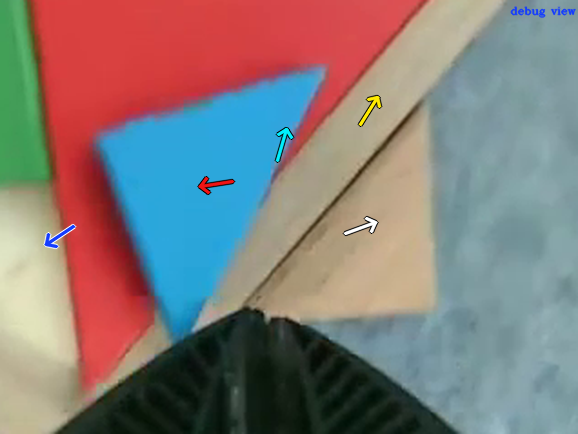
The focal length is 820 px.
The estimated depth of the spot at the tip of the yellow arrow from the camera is 0.127 meters.
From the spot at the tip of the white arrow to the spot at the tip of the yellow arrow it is 0.020 meters.
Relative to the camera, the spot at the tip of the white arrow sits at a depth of 0.131 meters.
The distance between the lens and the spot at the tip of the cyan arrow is 0.124 meters.
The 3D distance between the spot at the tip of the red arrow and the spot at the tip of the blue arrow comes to 0.028 meters.
